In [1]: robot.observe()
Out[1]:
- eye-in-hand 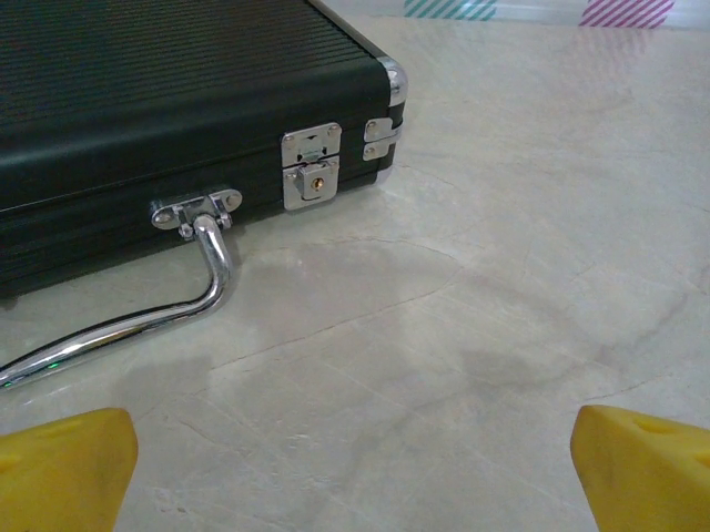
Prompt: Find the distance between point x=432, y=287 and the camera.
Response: 198 mm.

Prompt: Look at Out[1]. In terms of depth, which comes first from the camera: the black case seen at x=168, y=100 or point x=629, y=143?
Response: the black case seen at x=168, y=100

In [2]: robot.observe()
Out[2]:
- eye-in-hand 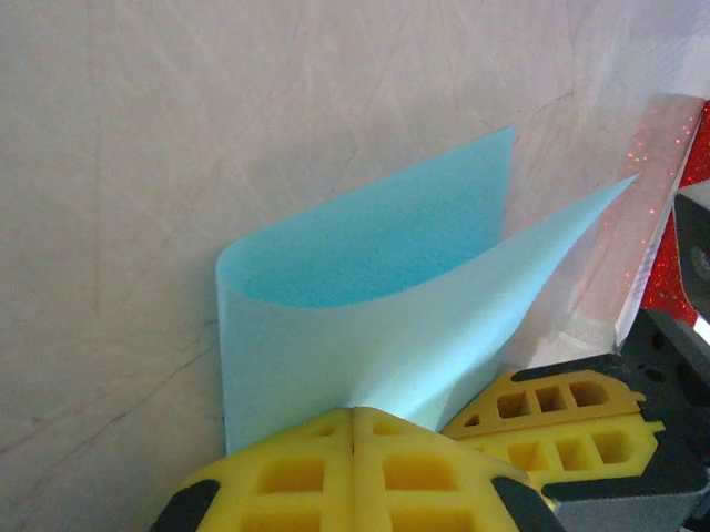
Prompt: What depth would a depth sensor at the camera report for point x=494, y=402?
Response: It's about 149 mm away.

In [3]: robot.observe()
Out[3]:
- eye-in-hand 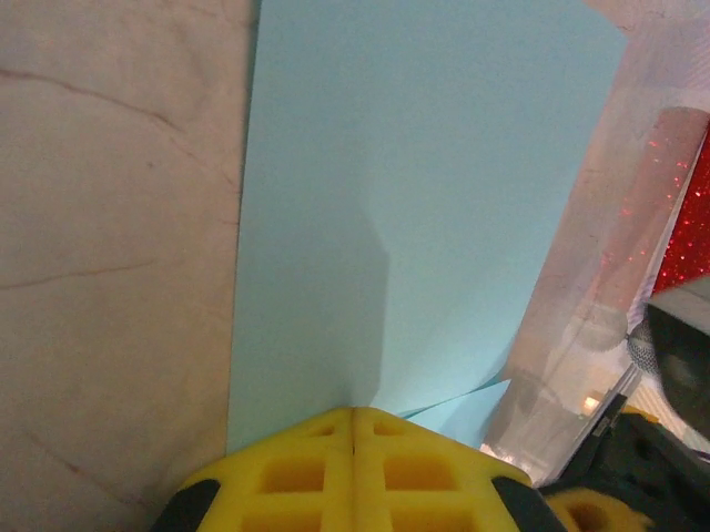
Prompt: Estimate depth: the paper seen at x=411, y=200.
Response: 84 mm or so.

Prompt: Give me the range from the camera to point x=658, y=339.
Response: Roughly 124 mm from the viewpoint.

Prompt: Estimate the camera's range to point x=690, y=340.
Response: About 111 mm from the camera.

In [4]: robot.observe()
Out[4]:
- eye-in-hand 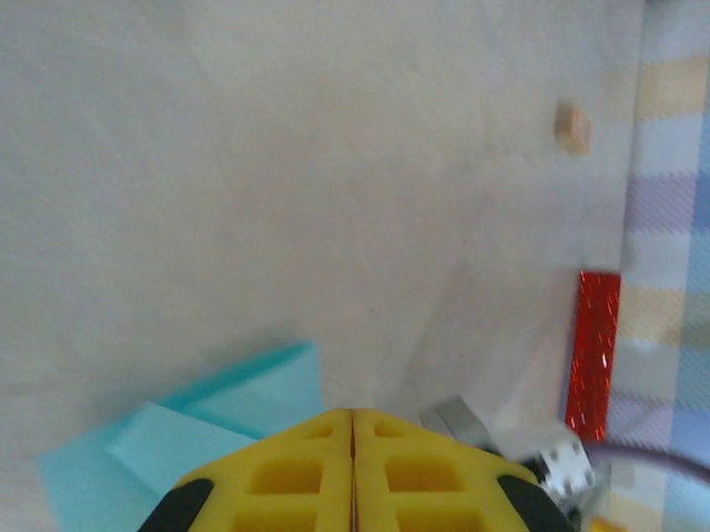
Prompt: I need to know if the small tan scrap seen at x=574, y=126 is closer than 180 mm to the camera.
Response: no

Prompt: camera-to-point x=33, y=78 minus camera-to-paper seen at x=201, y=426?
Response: -37 mm, approximately.

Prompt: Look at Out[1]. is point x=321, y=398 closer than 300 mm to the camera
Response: yes

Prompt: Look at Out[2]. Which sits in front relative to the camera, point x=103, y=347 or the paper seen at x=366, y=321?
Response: That's point x=103, y=347.

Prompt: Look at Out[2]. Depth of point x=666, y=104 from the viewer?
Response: That's 237 mm.

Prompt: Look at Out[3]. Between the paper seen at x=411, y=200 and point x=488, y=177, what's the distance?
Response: That's roughly 31 mm.

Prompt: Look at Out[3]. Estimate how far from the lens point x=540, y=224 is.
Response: Roughly 139 mm.

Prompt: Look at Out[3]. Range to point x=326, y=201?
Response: Around 68 mm.

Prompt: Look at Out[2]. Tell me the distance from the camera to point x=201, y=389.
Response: 69 mm.

